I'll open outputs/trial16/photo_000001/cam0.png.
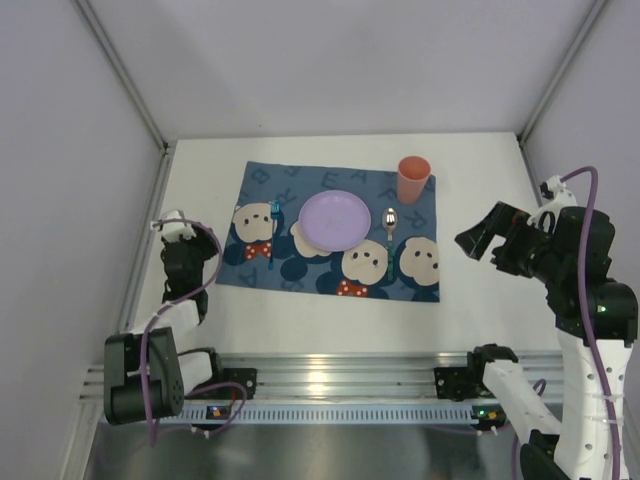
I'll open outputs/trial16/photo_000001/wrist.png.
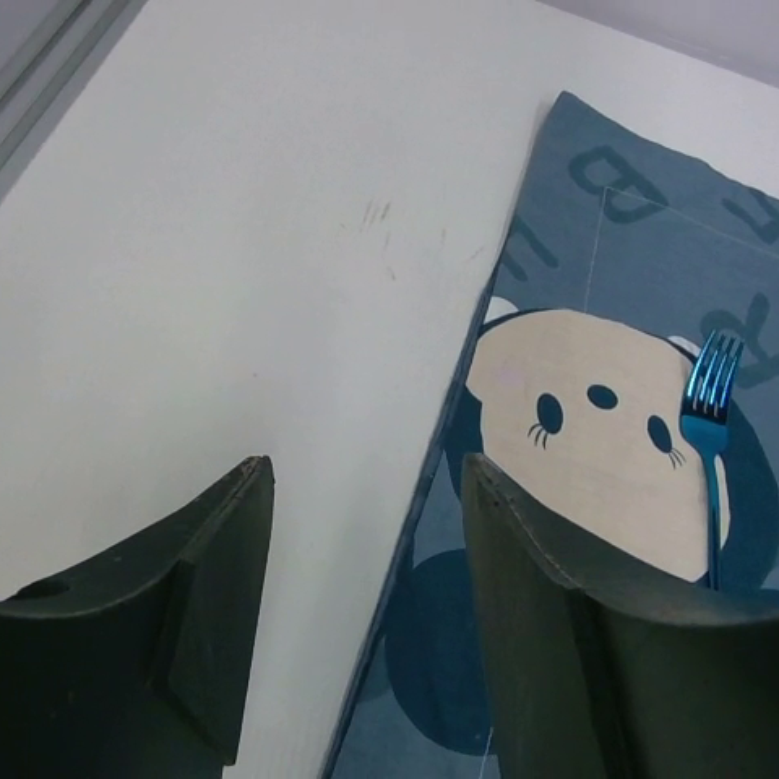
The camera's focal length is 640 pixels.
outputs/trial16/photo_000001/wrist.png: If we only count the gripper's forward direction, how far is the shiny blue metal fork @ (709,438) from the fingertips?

9.6 cm

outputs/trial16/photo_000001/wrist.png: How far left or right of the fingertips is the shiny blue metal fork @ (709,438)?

right 16.5 cm

